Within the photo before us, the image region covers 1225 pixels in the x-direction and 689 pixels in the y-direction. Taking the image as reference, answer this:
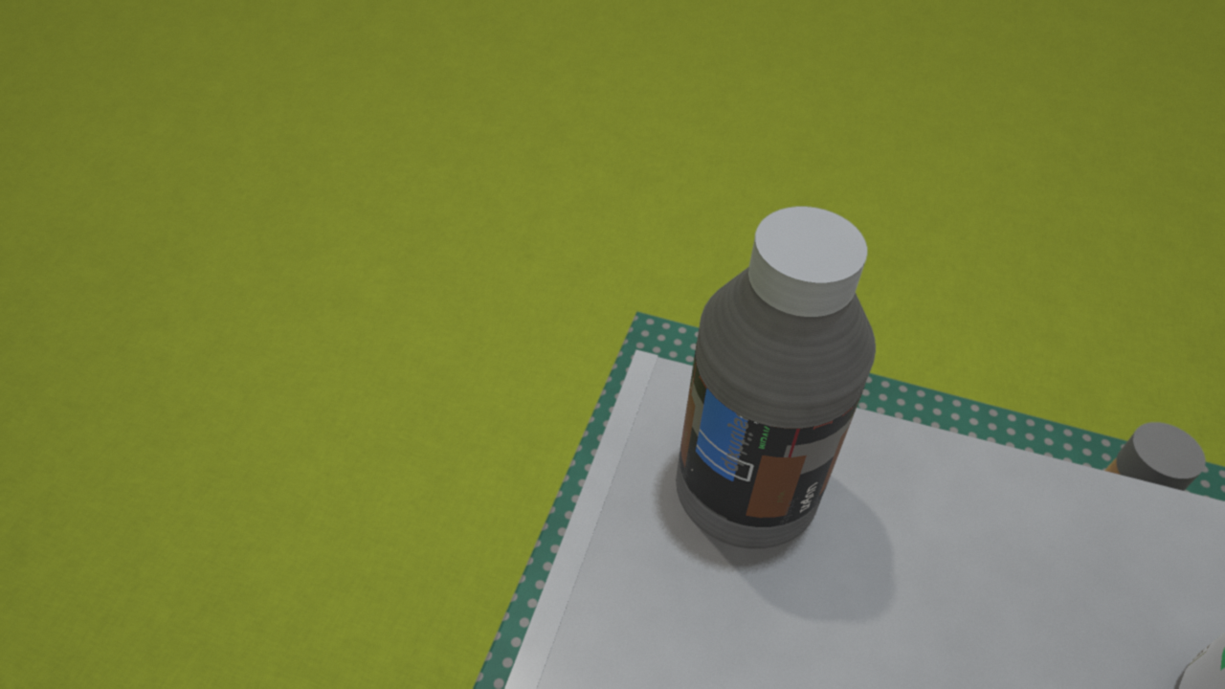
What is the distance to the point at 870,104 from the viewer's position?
2.15 meters

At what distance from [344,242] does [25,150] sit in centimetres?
75.3

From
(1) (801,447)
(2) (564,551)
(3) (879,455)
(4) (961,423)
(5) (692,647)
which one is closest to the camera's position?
(1) (801,447)

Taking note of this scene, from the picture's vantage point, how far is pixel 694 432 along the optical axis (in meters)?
0.30

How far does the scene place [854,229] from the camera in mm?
255

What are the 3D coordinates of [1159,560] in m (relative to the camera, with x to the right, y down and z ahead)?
(0.192, 0.076, 0.326)

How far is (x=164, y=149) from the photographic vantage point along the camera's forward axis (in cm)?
195.8

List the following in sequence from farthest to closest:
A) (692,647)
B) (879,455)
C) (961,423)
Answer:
(961,423) > (879,455) > (692,647)

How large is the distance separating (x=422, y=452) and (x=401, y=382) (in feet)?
0.50

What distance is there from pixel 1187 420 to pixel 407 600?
51.56 inches

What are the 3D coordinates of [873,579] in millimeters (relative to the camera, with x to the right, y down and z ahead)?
(89, 80, 317)

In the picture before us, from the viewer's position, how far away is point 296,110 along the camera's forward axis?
2.06m

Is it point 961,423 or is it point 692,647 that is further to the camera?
point 961,423

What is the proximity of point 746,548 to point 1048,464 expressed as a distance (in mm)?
124

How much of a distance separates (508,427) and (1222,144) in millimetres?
1751

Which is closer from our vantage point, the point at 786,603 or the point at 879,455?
the point at 786,603

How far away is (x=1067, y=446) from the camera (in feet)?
2.28

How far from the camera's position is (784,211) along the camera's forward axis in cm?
25.9

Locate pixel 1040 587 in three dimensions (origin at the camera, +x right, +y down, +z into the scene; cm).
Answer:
(14.6, 8.3, 31.7)

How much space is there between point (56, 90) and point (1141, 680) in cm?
237.6

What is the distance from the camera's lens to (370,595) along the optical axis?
131.7 cm

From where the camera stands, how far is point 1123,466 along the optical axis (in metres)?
0.42

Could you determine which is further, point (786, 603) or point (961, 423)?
point (961, 423)
